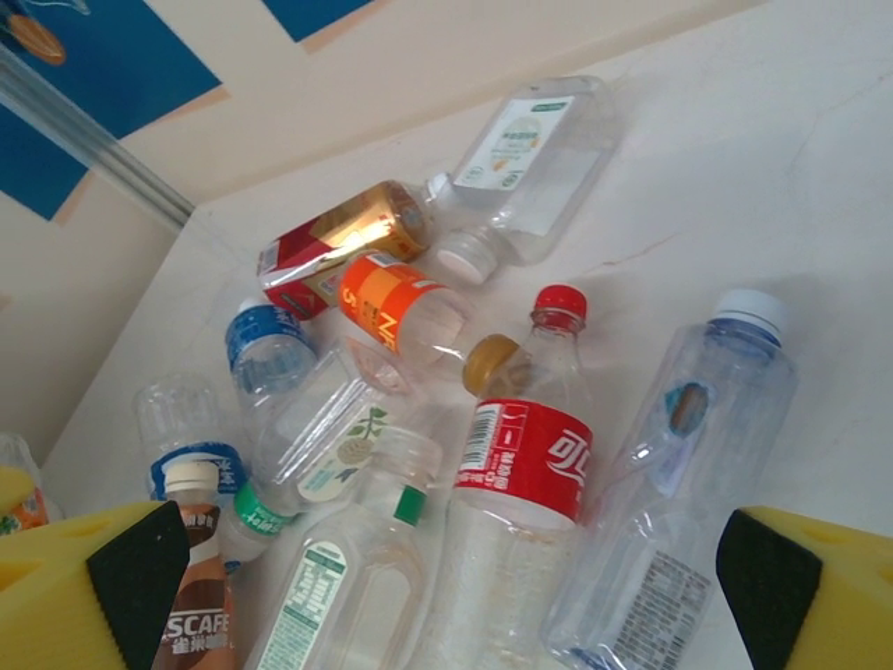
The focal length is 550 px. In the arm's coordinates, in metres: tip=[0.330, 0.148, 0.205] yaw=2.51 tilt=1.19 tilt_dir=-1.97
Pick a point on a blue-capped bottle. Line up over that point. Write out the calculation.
Blue-capped bottle: pixel (639, 585)
Where the gripper would land: (657, 648)
Gap right in the image ≈ -0.001 m
Gap up in the image ≈ 0.019 m
Image right, in the arm's axes = (cos(yaw), sin(yaw)) = (cos(2.51), sin(2.51)) = (-0.807, 0.590)
Image up, in the arm's axes = (-sin(yaw), cos(yaw)) = (-0.590, -0.807)
Move = gap right × image right + gap up × image up = -0.001 × (-0.807, 0.590) + 0.019 × (-0.590, -0.807) = (-0.010, -0.016) m
Target = tip + move = (0.330, 0.148) + (-0.010, -0.016) = (0.320, 0.132) m
Length of the move = √((-0.010)² + (-0.016)²) = 0.019 m
Already lined up (within 0.02 m)? 0.019 < 0.02, so yes
